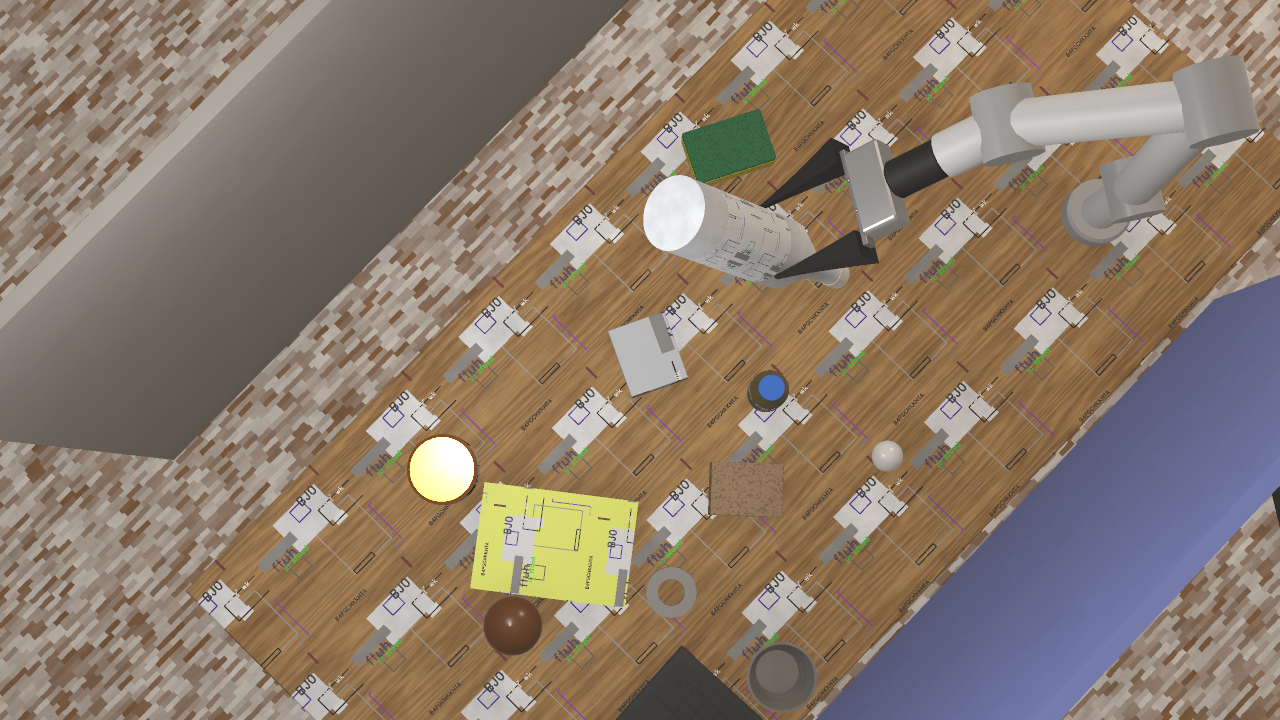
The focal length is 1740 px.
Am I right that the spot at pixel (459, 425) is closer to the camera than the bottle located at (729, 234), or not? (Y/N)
N.

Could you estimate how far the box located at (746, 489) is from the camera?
About 6.7 ft.

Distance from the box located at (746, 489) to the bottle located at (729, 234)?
About 1.4 ft.

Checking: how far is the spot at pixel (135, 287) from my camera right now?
About 6.6 ft.

